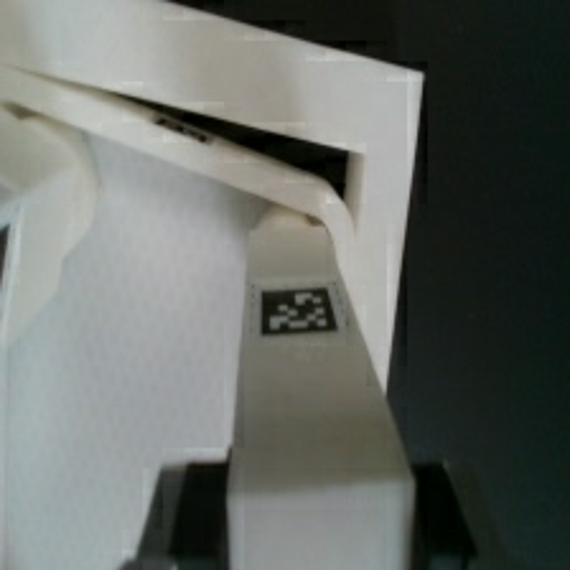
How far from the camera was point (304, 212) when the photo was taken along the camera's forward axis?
16.3 cm

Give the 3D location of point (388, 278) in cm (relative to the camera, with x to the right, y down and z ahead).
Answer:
(4.0, 0.0, 16.4)

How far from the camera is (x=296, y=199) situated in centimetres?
15.9

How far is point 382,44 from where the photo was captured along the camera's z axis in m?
0.179

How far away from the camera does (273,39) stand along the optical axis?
0.148m

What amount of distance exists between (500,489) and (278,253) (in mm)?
166

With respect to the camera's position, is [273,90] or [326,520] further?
[273,90]

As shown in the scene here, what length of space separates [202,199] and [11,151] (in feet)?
0.240

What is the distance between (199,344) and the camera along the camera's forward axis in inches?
7.63

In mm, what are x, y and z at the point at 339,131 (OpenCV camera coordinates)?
(20, -32, 155)

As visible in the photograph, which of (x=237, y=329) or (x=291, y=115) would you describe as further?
(x=237, y=329)

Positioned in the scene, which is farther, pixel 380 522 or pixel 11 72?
pixel 11 72

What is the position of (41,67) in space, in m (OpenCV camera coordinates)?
(-0.089, -0.043, 0.146)

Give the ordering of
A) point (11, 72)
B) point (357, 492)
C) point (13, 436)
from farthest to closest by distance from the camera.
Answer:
point (13, 436) → point (11, 72) → point (357, 492)

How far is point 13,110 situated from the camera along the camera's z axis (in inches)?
5.94

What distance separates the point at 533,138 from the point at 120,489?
0.222 meters

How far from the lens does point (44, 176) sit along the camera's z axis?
133mm

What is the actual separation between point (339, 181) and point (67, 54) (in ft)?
0.369

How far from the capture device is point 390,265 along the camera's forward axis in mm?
163

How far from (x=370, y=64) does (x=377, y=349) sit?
65mm

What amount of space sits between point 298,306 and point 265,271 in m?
0.018

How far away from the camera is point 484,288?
0.658 ft

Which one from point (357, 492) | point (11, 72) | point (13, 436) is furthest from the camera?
point (13, 436)
